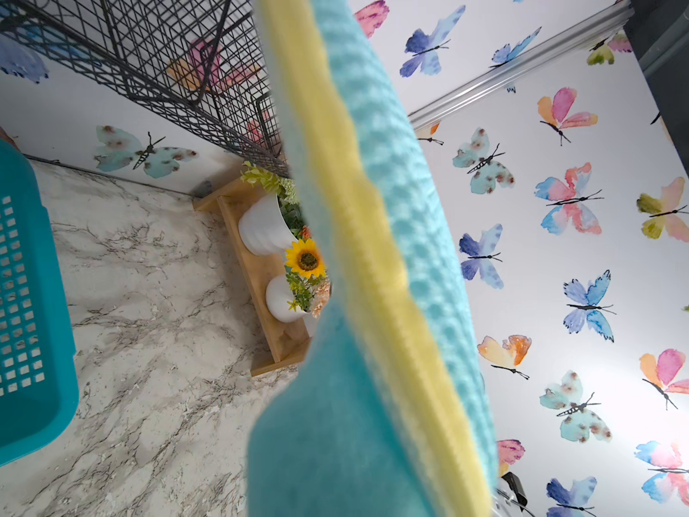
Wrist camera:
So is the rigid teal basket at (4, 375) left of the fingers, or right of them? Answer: Left
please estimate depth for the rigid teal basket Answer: ~0.258 metres
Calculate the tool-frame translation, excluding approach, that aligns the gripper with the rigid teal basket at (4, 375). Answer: Left 0.307 metres / down 0.111 metres
